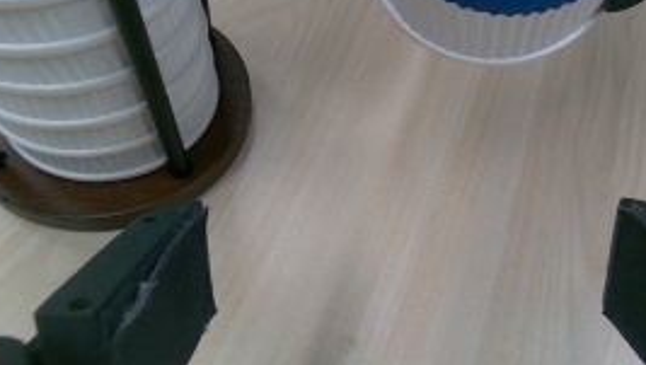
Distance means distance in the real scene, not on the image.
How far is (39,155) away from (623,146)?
235 mm

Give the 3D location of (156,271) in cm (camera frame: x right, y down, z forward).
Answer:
(-2.5, 1.3, 7.9)

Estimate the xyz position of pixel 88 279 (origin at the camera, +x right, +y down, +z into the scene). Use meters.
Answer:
(-0.032, 0.013, 0.074)

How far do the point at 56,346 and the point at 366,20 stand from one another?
227 mm

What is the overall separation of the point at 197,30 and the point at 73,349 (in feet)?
0.429

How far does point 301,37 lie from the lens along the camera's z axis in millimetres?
252

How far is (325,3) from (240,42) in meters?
0.051

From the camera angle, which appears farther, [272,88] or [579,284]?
[272,88]

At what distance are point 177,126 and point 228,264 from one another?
51 mm

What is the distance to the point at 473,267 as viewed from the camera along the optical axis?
0.628 feet

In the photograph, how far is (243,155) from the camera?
0.698 feet

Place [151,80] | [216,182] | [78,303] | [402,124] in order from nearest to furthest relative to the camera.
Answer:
[78,303] → [151,80] → [216,182] → [402,124]

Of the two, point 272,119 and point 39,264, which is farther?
point 272,119

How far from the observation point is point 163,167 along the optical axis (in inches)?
7.66

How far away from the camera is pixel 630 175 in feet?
0.721

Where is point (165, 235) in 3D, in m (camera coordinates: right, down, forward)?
(-0.025, 0.009, 0.086)

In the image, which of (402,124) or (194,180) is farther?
(402,124)

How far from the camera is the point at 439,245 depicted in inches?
7.71

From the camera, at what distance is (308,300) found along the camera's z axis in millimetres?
182

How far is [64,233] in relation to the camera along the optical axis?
191 mm

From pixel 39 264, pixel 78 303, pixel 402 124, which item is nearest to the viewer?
pixel 78 303

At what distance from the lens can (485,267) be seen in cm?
19.2
